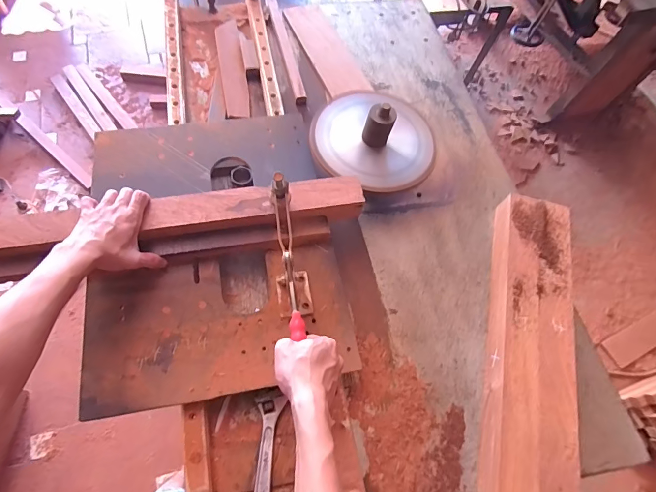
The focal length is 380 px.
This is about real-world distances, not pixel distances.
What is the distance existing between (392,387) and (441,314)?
15.9 centimetres

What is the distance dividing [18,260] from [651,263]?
218.4 cm

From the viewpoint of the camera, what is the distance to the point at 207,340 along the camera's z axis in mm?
549

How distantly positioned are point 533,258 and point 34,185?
181.1 centimetres

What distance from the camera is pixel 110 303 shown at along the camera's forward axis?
0.546 meters

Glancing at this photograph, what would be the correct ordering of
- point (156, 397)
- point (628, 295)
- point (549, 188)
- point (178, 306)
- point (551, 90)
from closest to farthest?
1. point (156, 397)
2. point (178, 306)
3. point (628, 295)
4. point (549, 188)
5. point (551, 90)

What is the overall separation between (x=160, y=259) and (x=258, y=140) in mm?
299

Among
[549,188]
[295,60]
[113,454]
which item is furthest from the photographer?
[549,188]

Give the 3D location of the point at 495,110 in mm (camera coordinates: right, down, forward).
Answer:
(848, -697, 2038)

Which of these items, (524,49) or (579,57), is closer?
(579,57)

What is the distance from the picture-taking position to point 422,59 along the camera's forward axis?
96.2 cm

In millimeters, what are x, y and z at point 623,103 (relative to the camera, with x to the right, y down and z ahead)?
(1512, -740, 2121)

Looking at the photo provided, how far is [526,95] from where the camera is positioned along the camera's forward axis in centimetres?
212.8

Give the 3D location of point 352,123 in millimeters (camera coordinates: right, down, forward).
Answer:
(43, -236, 736)

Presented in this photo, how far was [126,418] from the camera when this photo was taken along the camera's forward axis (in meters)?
1.198

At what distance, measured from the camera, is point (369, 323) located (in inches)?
25.88

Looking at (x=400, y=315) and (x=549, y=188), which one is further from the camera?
(x=549, y=188)

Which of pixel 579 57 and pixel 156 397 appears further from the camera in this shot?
pixel 579 57

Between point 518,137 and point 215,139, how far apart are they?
172.3 cm

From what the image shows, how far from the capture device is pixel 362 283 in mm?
689

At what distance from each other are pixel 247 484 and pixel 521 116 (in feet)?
6.872

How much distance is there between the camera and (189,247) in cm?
58.1

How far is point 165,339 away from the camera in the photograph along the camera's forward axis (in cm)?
53.9
